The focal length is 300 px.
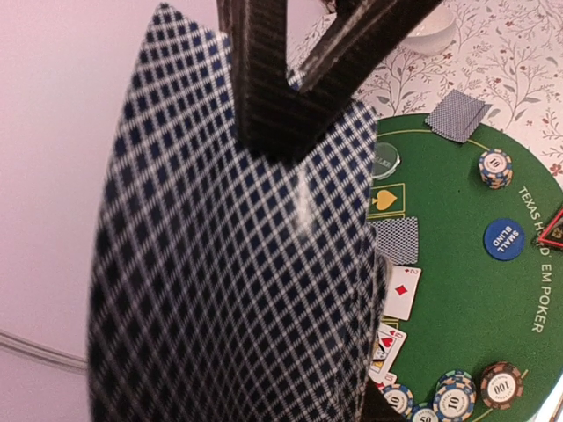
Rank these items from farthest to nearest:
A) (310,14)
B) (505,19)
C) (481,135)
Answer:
(310,14) → (505,19) → (481,135)

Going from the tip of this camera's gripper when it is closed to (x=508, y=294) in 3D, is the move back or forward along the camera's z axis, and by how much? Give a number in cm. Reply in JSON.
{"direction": "forward", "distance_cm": 14.0}

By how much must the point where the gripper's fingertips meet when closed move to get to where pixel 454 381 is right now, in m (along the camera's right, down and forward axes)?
(0.165, 0.113, 0.124)

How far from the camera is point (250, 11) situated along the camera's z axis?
50 millimetres

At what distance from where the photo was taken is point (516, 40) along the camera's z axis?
35.1 centimetres

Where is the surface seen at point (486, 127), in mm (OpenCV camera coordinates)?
(281, -109, 331)

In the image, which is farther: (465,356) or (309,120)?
(465,356)

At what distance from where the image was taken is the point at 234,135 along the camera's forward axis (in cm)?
6.6

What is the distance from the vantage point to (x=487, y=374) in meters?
0.19

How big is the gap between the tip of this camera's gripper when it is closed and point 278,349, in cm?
4.8

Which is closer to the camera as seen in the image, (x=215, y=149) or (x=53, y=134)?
(x=215, y=149)

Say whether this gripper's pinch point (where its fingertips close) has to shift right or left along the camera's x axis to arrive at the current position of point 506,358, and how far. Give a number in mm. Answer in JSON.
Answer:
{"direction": "right", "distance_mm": 219}

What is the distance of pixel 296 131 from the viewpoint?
0.209 ft

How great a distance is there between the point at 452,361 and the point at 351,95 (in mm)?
295

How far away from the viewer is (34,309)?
1.474 feet

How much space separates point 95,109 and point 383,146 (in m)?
0.52

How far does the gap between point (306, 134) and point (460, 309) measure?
11.53 inches

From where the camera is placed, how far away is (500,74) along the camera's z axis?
0.35 metres

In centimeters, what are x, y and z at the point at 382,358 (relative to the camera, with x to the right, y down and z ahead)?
(11.0, 16.1, 28.1)

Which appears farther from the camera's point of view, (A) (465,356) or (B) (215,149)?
(A) (465,356)

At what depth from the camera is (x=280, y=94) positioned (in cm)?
5.9

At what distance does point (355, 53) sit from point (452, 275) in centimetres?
30.0

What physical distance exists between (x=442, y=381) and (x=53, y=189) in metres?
0.66

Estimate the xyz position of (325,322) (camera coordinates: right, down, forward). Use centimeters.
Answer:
(0.9, 2.2, 5.3)

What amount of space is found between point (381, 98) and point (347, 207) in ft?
1.57

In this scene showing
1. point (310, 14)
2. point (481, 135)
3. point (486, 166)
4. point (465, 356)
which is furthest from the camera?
point (310, 14)

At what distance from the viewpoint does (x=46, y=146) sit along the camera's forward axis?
0.43m
